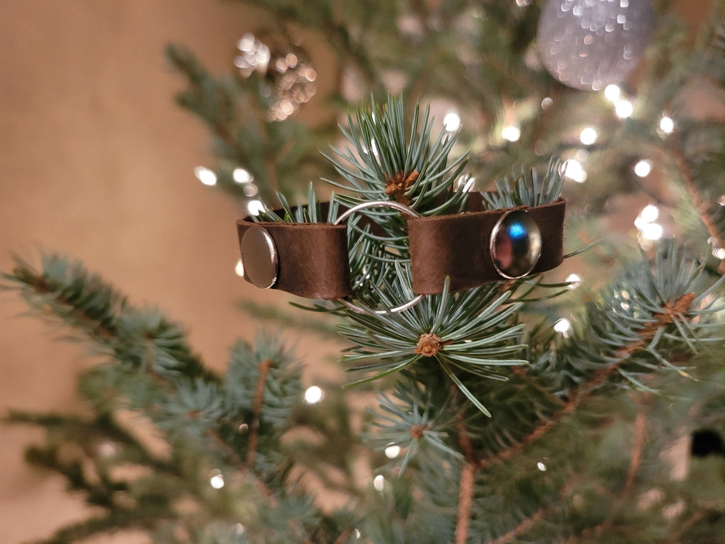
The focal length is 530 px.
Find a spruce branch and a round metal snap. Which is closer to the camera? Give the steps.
Spruce branch: pixel (257, 410), depth: about 17.3 cm
Round metal snap: pixel (516, 244), depth: about 10.1 cm
Compare the depths: 10.1 < 17.3
Closer to the camera: round metal snap
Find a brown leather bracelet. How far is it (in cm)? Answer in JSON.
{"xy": [428, 248], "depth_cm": 10.2}
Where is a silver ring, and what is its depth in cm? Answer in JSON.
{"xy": [394, 208], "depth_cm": 10.9}
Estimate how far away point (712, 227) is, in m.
0.163
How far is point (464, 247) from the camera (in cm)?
10.3
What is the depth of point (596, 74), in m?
0.222
